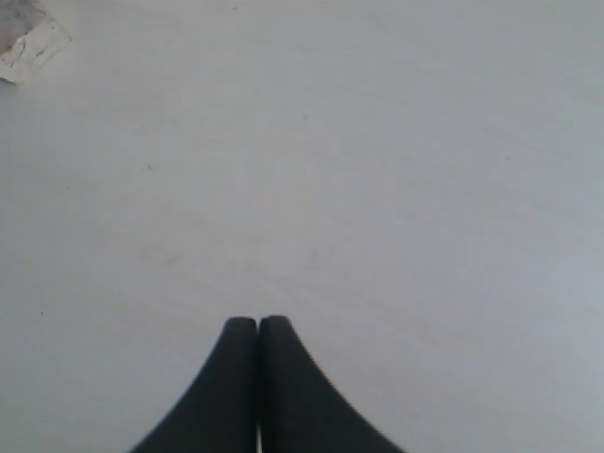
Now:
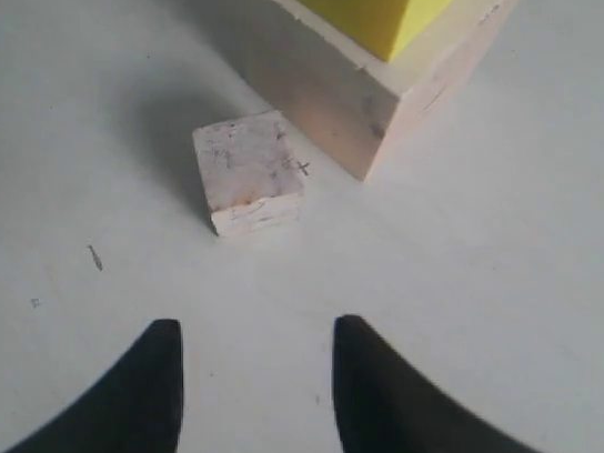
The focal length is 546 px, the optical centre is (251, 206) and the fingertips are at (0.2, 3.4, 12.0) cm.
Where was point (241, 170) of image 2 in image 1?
out of view
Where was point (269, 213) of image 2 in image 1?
[40, 47]
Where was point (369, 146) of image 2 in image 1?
out of view
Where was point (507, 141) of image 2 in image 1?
out of view
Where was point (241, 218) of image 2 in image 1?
[17, 61]
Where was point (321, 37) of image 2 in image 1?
out of view
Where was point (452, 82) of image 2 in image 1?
out of view
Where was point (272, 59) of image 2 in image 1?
out of view
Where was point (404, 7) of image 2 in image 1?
out of view
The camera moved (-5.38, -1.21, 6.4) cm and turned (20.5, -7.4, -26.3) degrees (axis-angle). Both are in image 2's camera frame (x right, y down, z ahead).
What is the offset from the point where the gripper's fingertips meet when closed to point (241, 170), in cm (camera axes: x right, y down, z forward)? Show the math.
Match in image 1: out of view, so can't triangulate
Depth ≈ 22.3 cm
Right of the camera = (x - centre x) × depth / focal length = (241 - 251) × 22.3 / 546 = -0.4 cm
Down from the camera = (y - centre y) × depth / focal length = (170 - 206) × 22.3 / 546 = -1.5 cm
Offset = (right, down, depth) - fingertips = (-0.4, -1.5, 22.3) - (0.2, 3.4, 12.0) = (-0.6, -4.9, 10.3) cm
Between the fingers? no
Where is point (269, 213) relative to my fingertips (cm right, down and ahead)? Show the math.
Match in image 1: (40, 47)
Lens distortion: small
With the camera's turn undone = (40, 47) rotated by (-20.5, 7.4, 26.3) degrees = (167, 188)
Parallax in x = 167 - 269 = -102 px
Pixels from centre = 167 - 251 = -84 px
Depth = (focal length × move right - pixels from centre × move ahead) / parallax = (546 × (-5.38) - (-84) × 6.4) / (-102) = (-2937.48 - (-537.6)) / (-102) = -2399.88 / (-102) = 23.5 cm
Right of the camera = (x - centre x) × depth / focal length = (269 - 251) × 23.5 / 546 = 0.8 cm
Down from the camera = (y - centre y) × depth / focal length = (213 - 206) × 23.5 / 546 = 0.3 cm
Offset = (right, down, depth) - fingertips = (0.8, 0.3, 23.5) - (0.2, 3.4, 12.0) = (0.6, -3.1, 11.5) cm
Between the fingers? no
